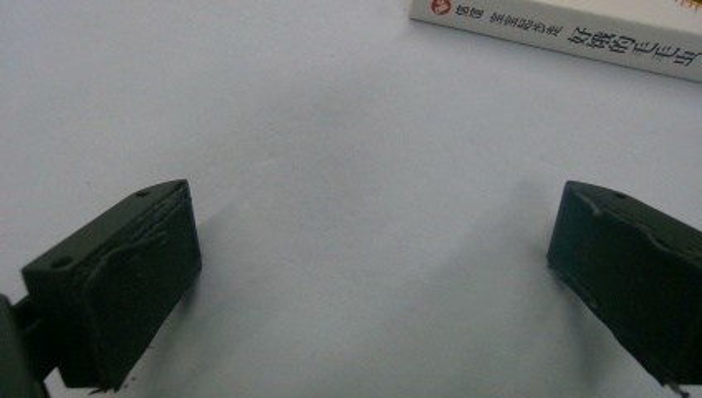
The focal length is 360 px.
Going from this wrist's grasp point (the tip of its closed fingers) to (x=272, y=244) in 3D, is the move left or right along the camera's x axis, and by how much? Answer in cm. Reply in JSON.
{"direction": "left", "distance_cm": 3.1}

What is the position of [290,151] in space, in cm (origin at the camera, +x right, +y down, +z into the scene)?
(-1.7, -1.4, 10.7)

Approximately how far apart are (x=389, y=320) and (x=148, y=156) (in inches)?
3.27

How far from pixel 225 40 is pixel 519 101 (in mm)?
101

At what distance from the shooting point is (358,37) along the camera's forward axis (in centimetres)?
12.6

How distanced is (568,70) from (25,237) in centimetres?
17.3

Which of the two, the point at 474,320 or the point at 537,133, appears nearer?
the point at 474,320

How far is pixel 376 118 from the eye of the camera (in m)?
0.112

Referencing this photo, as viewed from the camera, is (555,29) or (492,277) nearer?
(492,277)

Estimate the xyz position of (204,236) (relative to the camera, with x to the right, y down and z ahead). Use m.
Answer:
(-0.039, 0.010, 0.096)

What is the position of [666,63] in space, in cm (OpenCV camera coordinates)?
(10.5, -4.4, 11.7)

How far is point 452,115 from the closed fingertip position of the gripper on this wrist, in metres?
0.040

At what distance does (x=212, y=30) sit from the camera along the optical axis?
0.414 ft

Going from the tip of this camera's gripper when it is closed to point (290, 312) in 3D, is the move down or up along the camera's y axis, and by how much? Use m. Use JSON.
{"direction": "down", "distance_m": 0.022}

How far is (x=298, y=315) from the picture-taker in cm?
8.8

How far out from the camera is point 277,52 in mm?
123

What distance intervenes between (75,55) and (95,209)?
0.198ft

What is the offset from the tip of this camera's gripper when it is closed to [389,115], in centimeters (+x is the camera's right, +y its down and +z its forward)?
(0.2, -3.3, 0.1)

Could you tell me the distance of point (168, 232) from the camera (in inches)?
2.76

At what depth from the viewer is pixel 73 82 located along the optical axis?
0.116 m

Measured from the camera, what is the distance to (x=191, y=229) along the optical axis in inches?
3.08

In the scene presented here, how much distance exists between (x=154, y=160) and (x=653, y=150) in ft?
0.497

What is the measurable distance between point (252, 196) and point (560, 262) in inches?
3.17

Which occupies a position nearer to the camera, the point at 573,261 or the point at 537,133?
the point at 573,261

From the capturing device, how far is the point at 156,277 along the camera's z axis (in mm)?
67
